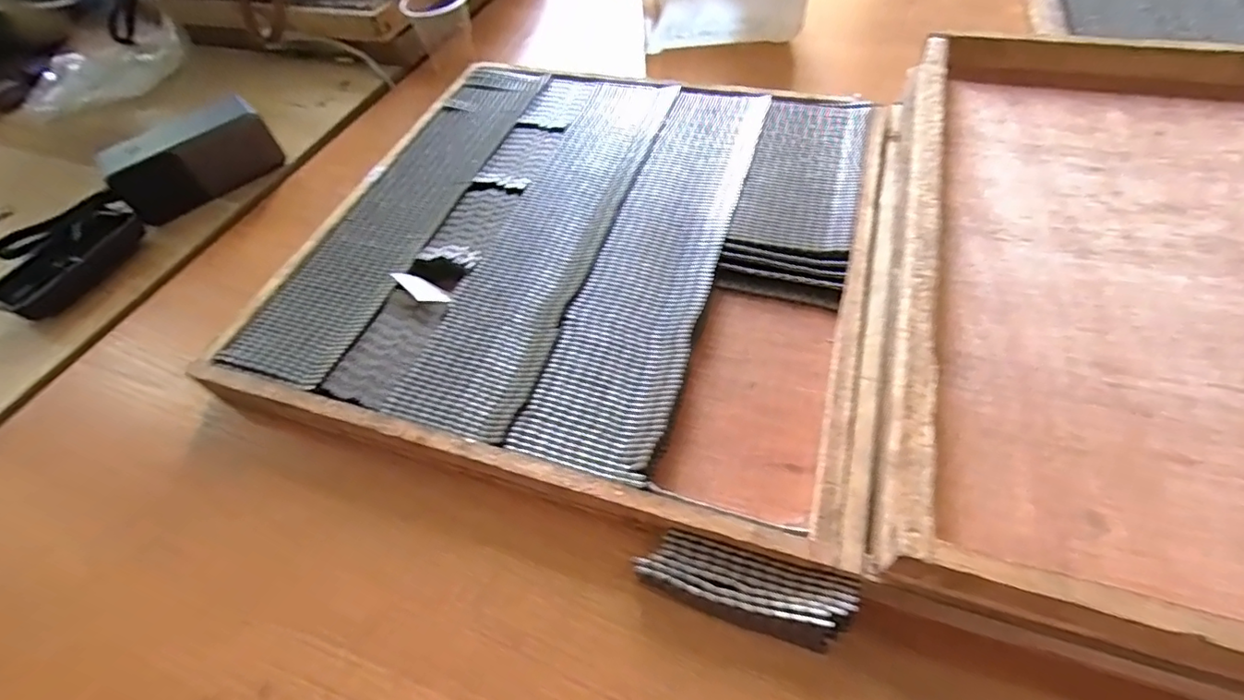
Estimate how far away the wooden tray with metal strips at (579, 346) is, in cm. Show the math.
Edge pixels: (193, 368), (863, 546)
Physical size ≈ 51.9 cm
Size in pixels = √((863 - 193)² + (546 - 368)²) = 693 px
Focal length ≈ 560 px
Depth = focal length × physical size / size in pixels = 560 × 51.9 / 693 = 41.9 cm
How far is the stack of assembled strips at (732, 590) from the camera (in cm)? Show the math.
Edge pixels: (634, 558), (851, 621)
Physical size ≈ 10.9 cm
Size in pixels = √((851 - 634)² + (621 - 558)²) = 226 px
Depth = focal length × physical size / size in pixels = 560 × 10.9 / 226 = 27.0 cm
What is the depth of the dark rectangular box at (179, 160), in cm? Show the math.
Edge pixels: (117, 196), (267, 126)
Physical size ≈ 14.6 cm
Size in pixels = √((267 - 117)² + (196 - 126)²) = 166 px
Depth = focal length × physical size / size in pixels = 560 × 14.6 / 166 = 49.3 cm
